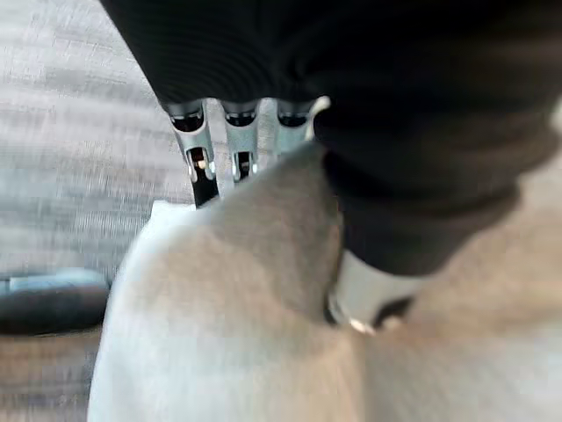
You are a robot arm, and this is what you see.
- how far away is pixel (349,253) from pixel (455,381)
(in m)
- roughly 0.041 m
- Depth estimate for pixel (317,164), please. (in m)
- roughly 0.091 m
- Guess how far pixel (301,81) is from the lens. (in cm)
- roughly 6.5 cm
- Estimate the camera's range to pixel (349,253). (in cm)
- roughly 7.7 cm
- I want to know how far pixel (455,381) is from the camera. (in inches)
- roughly 2.8 in
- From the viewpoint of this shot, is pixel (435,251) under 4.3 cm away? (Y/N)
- N
